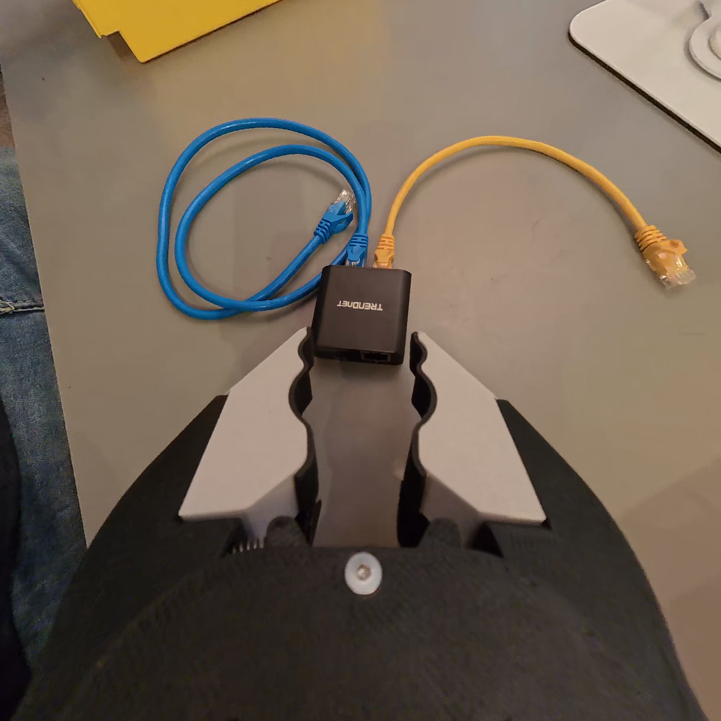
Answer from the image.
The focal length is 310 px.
Now find how far the spot at column 527, row 122 is from the black switch near column 362, row 309.
[a] 0.216 m
[b] 0.400 m
[c] 0.117 m
[d] 0.063 m
a
Who's closer to the camera, the grey table near column 511, row 353 or the black switch near column 362, row 309?
[a] the black switch
[b] the grey table
a
Now determine: the spot at column 167, row 172 or the spot at column 263, row 526, which is farther from the camera?
[a] the spot at column 167, row 172
[b] the spot at column 263, row 526
a
